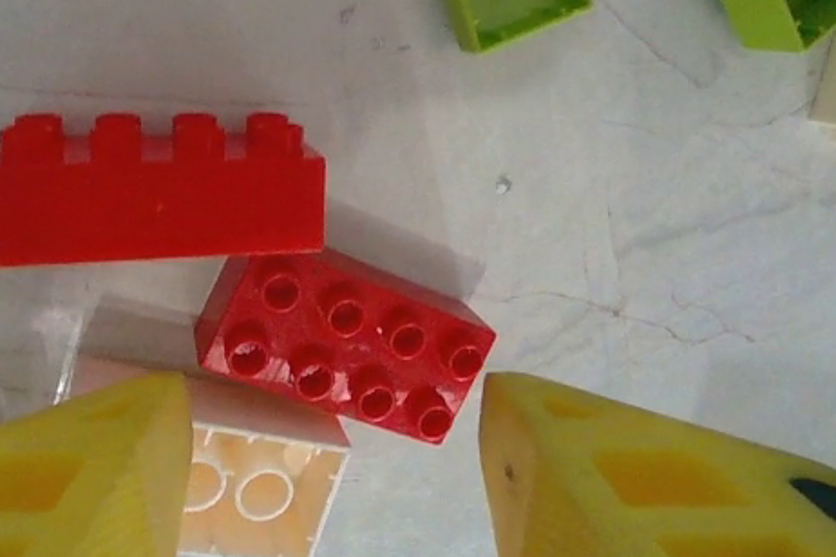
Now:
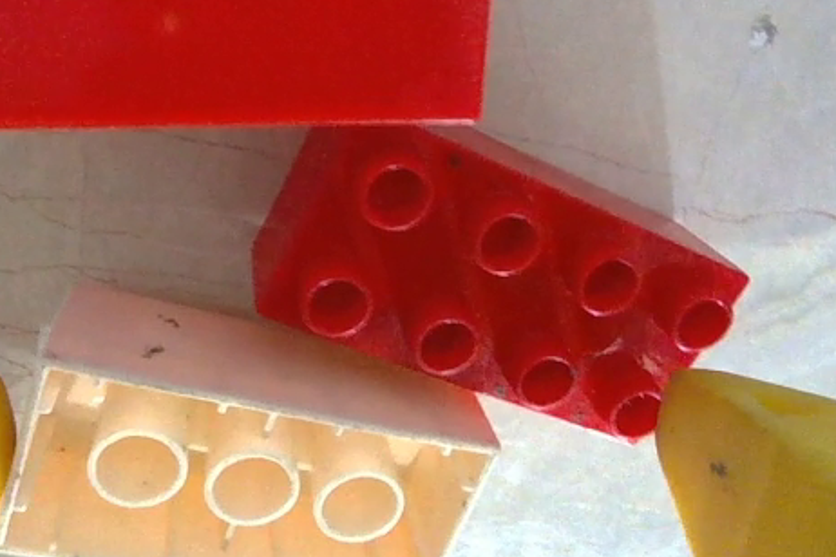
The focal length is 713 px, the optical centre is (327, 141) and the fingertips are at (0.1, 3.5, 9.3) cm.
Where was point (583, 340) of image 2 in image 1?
[397, 376]
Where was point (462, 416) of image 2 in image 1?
[327, 428]
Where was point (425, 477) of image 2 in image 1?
[305, 471]
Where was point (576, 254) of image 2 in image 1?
[387, 323]
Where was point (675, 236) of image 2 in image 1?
[451, 310]
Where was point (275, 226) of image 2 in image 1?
[209, 313]
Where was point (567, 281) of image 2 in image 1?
[384, 339]
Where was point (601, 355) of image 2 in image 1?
[408, 385]
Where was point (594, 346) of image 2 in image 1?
[403, 379]
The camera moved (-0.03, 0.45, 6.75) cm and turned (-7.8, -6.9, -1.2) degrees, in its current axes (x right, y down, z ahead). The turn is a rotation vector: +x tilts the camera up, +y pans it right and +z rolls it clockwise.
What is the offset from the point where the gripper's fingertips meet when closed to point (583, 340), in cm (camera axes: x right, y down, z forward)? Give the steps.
Match in image 1: (397, 376)
Lens distortion: small
With the camera's turn undone = (397, 376) rotated by (7.8, 6.9, 1.2) degrees = (477, 278)
Parallax in x = 477 - 583 = -106 px
Pixels from centre = 477 - 327 = 150 px
Depth = (focal length * move right - pixels from centre * move ahead) / parallax = (713 * (-0.03) - 150 * 6.75) / (-106) = (-21.39 - 1012.5) / (-106) = -1033.89 / (-106) = 9.8 cm
Right of the camera = (x - centre x) * depth / focal length = (583 - 327) * 9.8 / 713 = 3.5 cm
Down from the camera = (y - centre y) * depth / focal length = (340 - 141) * 9.8 / 713 = 2.7 cm
Offset = (right, down, depth) - fingertips = (3.5, 2.7, 9.8) - (0.1, 3.5, 9.3) = (3.4, -0.8, 0.5) cm
Would the fingertips close on that exact spot? maybe
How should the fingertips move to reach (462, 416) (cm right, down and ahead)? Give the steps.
Match in image 1: (327, 428)
Lens distortion: small
With the camera's turn undone = (327, 428) rotated by (7.8, 6.9, 1.2) degrees = (407, 323)
Parallax in y = 323 - 416 = -93 px
Pixels from centre = 323 - 141 = 182 px
Depth = (focal length * move down - pixels from centre * move ahead) / parallax = (713 * 0.45 - 182 * 6.75) / (-93) = (320.85 - 1228.5) / (-93) = -907.65 / (-93) = 9.8 cm
Right of the camera = (x - centre x) * depth / focal length = (462 - 327) * 9.8 / 713 = 1.9 cm
Down from the camera = (y - centre y) * depth / focal length = (416 - 141) * 9.8 / 713 = 3.8 cm
Offset = (right, down, depth) - fingertips = (1.9, 3.8, 9.8) - (0.1, 3.5, 9.3) = (1.8, 0.3, 0.5) cm
Would the fingertips close on that exact spot? yes
